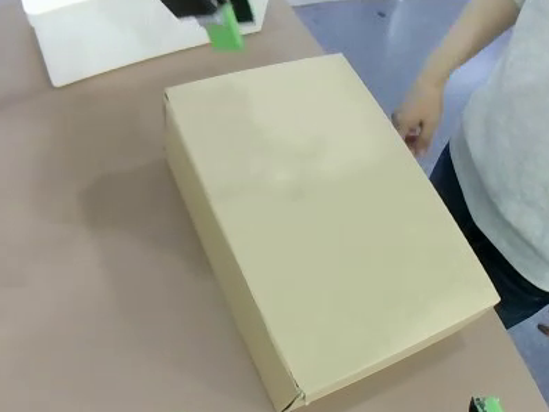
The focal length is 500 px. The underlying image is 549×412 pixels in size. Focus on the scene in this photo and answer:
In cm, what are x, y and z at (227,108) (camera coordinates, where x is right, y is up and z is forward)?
(-4.8, 10.0, 50.3)

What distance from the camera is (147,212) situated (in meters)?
0.568

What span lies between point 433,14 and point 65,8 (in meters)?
2.457

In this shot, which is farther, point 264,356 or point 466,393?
point 466,393

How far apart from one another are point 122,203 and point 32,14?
262mm

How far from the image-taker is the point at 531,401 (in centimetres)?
50.4

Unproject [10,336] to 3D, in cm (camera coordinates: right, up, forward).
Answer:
(-28.4, -13.2, 47.1)

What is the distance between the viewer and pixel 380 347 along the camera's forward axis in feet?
1.289

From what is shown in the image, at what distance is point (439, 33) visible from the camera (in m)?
2.466

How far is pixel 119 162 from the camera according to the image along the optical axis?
599mm

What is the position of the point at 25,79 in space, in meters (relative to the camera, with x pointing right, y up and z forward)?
(-0.362, 0.192, 0.658)

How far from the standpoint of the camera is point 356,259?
0.433 m

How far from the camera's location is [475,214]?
2.478 feet

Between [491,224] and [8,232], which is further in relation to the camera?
[491,224]

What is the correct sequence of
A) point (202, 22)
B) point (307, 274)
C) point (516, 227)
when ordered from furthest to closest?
point (516, 227), point (307, 274), point (202, 22)

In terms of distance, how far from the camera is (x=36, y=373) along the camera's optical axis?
0.455 meters

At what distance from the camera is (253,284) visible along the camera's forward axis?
410mm

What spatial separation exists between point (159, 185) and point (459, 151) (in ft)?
1.580

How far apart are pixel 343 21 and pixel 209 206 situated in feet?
7.140

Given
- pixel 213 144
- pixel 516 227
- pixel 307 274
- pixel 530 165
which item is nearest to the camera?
pixel 307 274

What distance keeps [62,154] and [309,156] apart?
1.054ft

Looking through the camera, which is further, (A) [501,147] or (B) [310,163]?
(A) [501,147]

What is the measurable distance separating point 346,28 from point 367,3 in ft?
0.972
